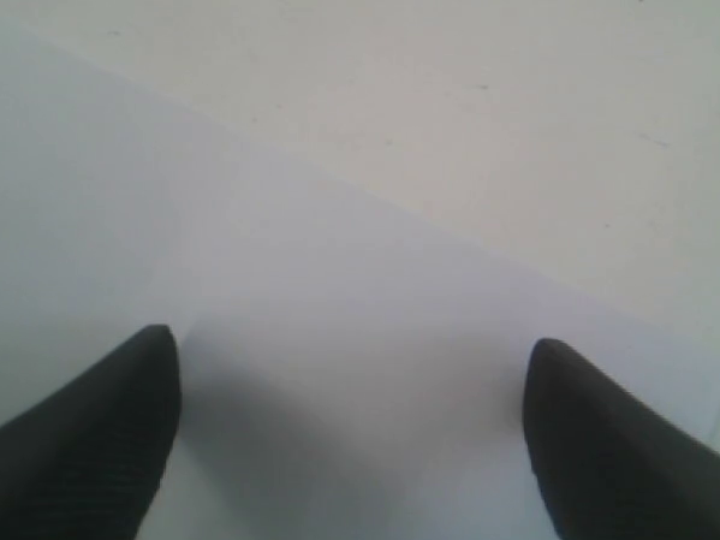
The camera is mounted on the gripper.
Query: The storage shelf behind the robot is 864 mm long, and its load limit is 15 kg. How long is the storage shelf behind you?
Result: The storage shelf behind me is 864 mm long.
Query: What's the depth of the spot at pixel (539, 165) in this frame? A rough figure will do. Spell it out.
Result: fourteen centimetres
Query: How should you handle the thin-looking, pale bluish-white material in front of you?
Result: Pinch it gently to avoid creasing it
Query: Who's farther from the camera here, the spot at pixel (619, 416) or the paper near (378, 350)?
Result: the paper near (378, 350)
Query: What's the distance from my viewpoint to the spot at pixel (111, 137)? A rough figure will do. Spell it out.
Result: fourteen centimetres
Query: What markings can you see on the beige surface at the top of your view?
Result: A few small dark specks
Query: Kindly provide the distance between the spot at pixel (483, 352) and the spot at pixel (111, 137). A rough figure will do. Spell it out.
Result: ten centimetres
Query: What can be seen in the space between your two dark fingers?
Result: Only pale, sheet-like material, possibly being touched
